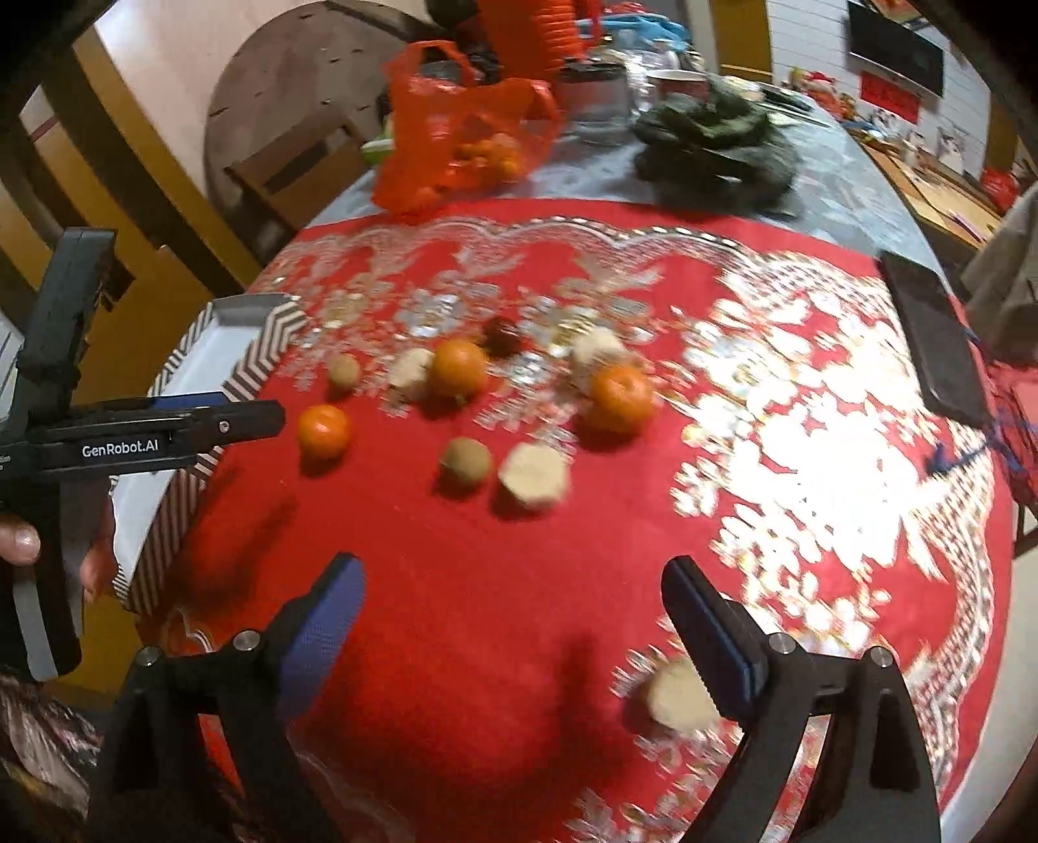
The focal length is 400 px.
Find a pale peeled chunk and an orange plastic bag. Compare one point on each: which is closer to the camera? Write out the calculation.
Pale peeled chunk: at (535, 472), depth ≈ 18.2 cm
Orange plastic bag: at (441, 121), depth ≈ 25.7 cm
Comparison: 18.2 < 25.7
Closer to the camera: pale peeled chunk
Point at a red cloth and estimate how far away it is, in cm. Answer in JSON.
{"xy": [477, 703], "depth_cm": 15.3}
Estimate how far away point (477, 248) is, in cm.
31.0
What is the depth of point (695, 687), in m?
0.118
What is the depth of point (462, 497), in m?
0.204
